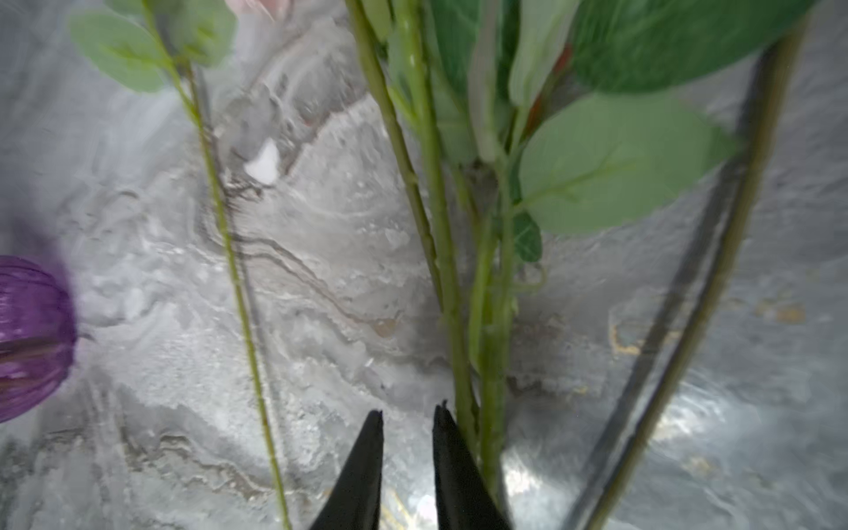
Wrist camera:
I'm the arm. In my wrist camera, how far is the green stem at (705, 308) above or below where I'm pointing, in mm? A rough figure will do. up by 39
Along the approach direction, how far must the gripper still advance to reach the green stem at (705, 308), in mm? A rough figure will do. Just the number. 7
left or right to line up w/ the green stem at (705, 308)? right
